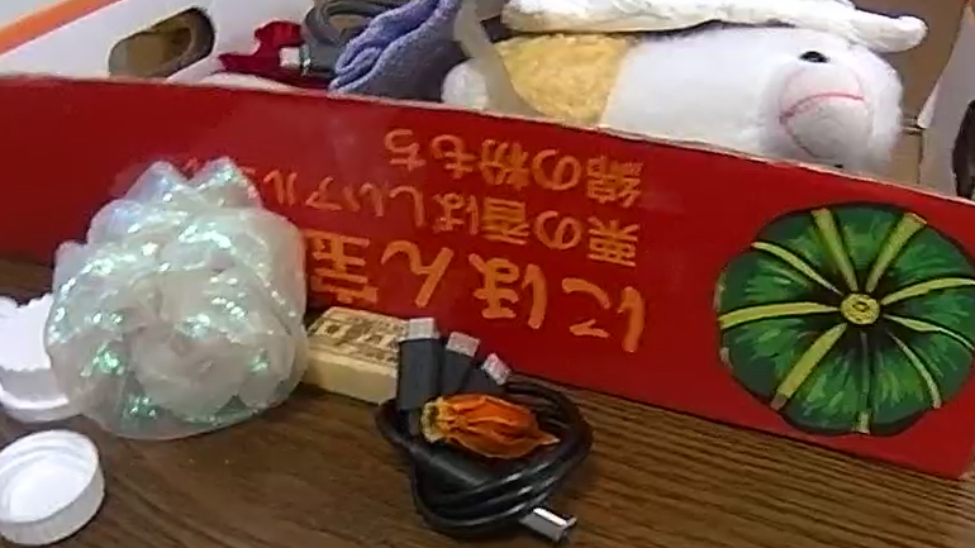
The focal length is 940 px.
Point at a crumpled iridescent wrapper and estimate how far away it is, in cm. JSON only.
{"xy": [179, 304], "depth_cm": 19.9}
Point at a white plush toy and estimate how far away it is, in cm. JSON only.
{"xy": [748, 76], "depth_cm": 21.1}
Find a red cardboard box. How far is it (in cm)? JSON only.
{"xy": [483, 253], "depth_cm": 21.9}
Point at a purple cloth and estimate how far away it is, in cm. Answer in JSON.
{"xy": [483, 0], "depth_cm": 23.3}
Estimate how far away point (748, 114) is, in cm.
21.0
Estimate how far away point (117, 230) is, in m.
0.204
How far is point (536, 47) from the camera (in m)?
0.229
